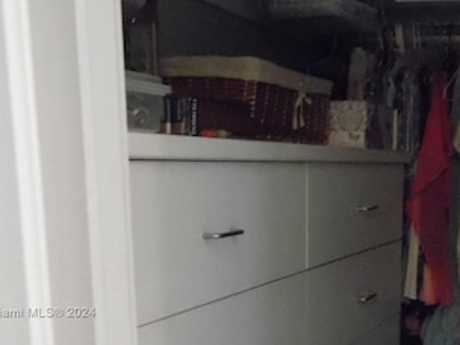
> Distance to the storage box seen at column 251, row 97 exceeds distance to the spot at pixel column 87, row 83 by how much (metres)? Reply in plain English.
Depth difference is 0.71 m.
> Report the depth value at the spot at pixel column 418, row 146. Answer in metres. Reply in plain English.
The spot at pixel column 418, row 146 sits about 2.97 m away.
> Depth to the spot at pixel column 195, row 27, please. Answer in metres. Reply in plain English.
2.59 m, roughly.
